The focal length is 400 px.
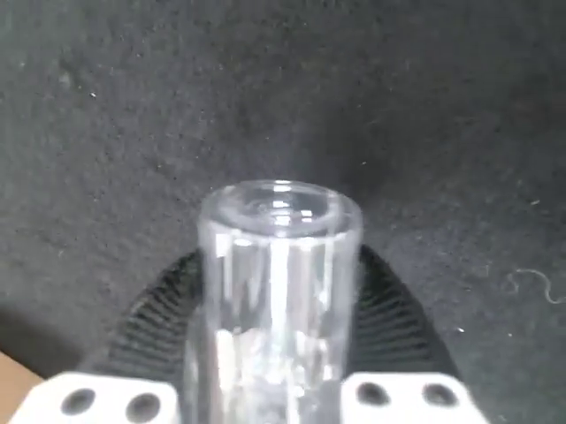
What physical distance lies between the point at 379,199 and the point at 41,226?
151 millimetres

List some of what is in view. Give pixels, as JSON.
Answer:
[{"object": "clear bottle", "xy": [279, 230]}]

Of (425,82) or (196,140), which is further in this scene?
(196,140)

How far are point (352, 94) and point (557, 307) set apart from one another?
9.4 cm

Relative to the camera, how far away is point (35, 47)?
0.155 m

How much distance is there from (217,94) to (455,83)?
0.248 feet

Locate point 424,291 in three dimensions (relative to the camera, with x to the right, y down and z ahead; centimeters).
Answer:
(5.1, 2.9, 14.0)

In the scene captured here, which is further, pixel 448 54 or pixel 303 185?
pixel 303 185

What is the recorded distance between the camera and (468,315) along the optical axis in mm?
138

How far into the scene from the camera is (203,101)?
0.465ft

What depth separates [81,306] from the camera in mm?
192

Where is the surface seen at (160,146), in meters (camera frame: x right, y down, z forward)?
(-0.045, -0.023, 0.152)

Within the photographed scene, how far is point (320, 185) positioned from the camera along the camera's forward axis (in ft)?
0.455

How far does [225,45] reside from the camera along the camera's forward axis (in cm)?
13.3

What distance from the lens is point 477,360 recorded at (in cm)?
14.2

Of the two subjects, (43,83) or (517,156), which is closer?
(517,156)

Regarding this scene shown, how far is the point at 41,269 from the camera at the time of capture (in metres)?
0.193
